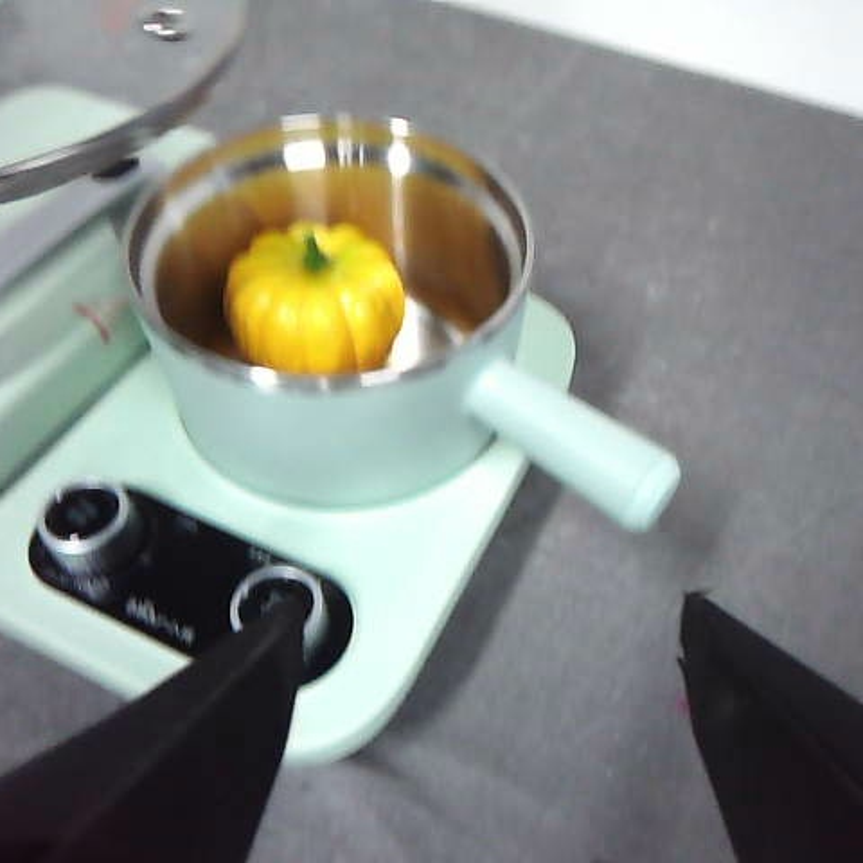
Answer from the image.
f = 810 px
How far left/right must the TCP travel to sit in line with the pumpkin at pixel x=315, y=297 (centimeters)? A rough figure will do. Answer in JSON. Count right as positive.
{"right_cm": -7}

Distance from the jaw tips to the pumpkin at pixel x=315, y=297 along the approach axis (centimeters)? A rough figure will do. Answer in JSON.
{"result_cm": 24}

